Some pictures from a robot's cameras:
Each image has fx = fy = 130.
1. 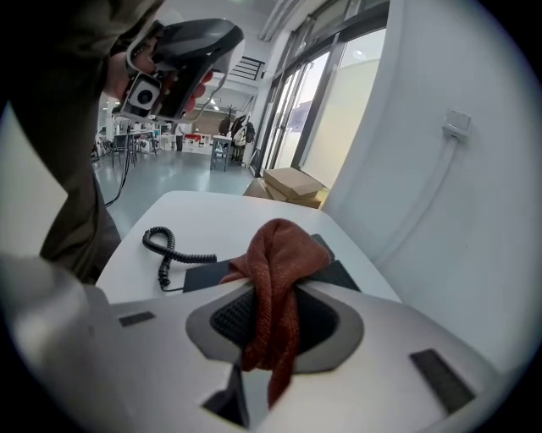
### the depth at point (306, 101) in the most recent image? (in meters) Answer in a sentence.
The distance between the lens and point (306, 101) in the most recent image is 1.226 m.

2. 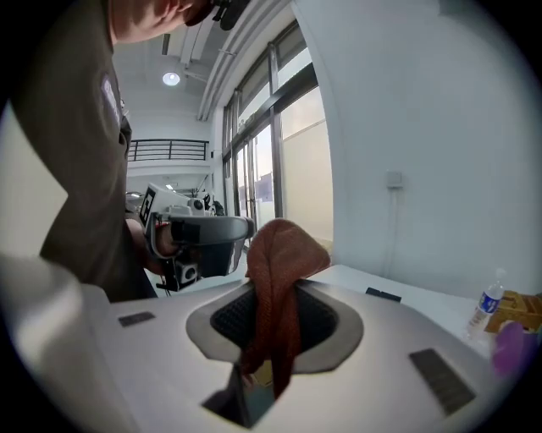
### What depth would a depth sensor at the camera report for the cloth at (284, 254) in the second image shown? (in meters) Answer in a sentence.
The z-distance from the camera to the cloth at (284, 254) in the second image shown is 0.101 m.

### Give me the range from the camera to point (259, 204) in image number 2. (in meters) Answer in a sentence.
The depth of point (259, 204) in image number 2 is 2.096 m.

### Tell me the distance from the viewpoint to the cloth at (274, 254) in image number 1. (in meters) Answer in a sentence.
The z-distance from the camera to the cloth at (274, 254) in image number 1 is 0.104 m.

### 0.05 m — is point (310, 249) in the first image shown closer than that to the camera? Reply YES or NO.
NO

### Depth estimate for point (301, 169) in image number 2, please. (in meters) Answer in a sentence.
Seen from the camera, point (301, 169) in image number 2 lies at a depth of 1.370 m.

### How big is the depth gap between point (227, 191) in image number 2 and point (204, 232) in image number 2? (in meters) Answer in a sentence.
With point (204, 232) in image number 2 set to zero depth, point (227, 191) in image number 2 sits at 3.224 m.

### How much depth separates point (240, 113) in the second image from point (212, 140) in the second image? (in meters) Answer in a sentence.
Point (212, 140) in the second image is farther from the camera than point (240, 113) in the second image by 0.893 m.

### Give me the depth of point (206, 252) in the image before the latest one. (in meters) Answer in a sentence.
The estimated depth of point (206, 252) in the image before the latest one from the camera is 0.205 m.

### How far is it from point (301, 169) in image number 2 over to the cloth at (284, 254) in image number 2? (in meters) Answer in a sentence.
The cloth at (284, 254) in image number 2 lies at a distance from point (301, 169) in image number 2 of about 1.414 m.

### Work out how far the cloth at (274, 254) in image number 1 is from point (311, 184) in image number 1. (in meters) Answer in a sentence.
The cloth at (274, 254) in image number 1 and point (311, 184) in image number 1 are 0.507 m apart.

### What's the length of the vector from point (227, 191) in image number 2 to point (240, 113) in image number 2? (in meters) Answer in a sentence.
Going straight from point (227, 191) in image number 2 to point (240, 113) in image number 2 covers 2.028 m.

